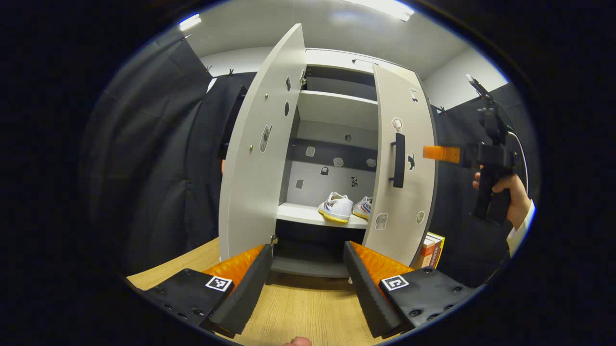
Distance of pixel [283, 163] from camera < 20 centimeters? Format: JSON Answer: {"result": false}
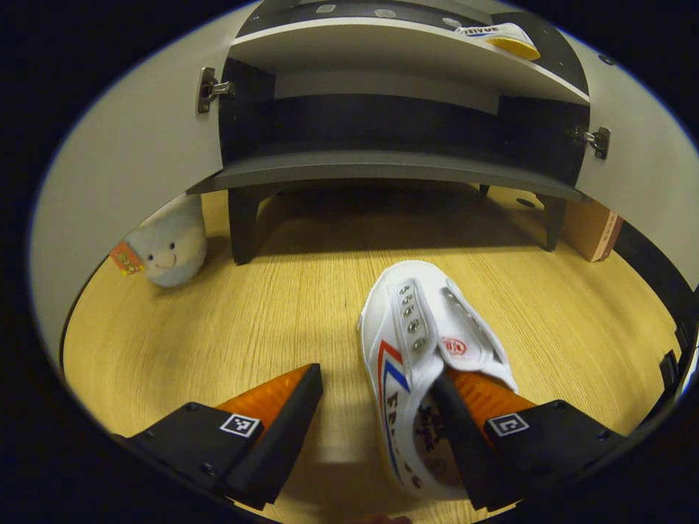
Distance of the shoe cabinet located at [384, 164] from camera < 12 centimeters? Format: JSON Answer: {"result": false}
